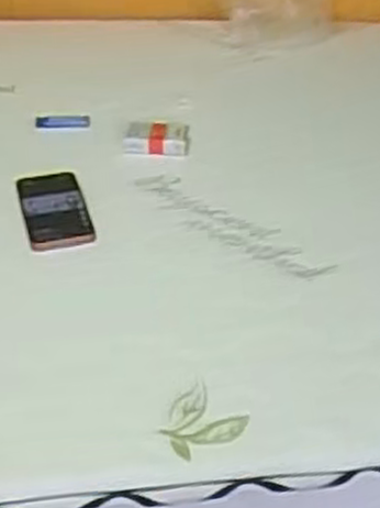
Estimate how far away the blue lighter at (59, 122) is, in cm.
125.0
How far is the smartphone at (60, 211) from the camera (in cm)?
107.6
